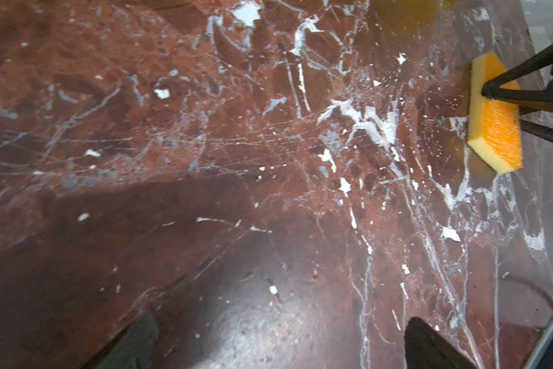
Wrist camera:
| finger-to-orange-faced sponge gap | 0.324 meters |
